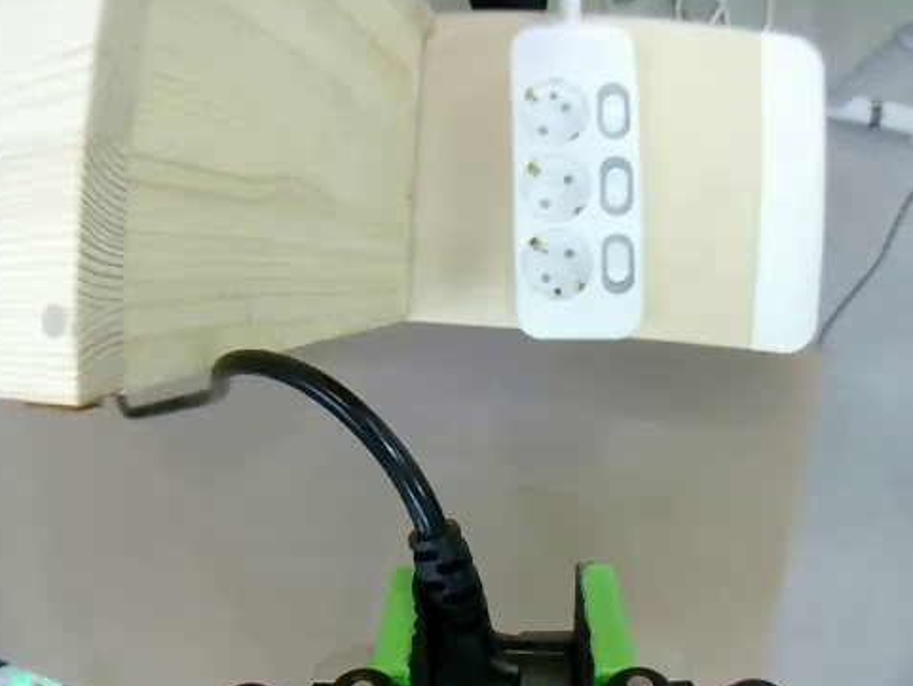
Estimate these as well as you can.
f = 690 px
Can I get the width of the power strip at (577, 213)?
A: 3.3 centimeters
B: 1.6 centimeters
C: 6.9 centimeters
C
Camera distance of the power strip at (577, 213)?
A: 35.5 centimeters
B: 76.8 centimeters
A
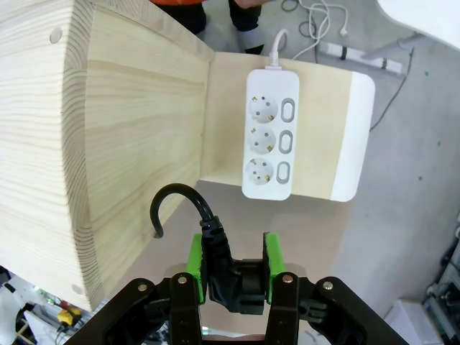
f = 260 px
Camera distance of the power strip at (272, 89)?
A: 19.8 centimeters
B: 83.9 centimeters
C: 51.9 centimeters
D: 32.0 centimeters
D
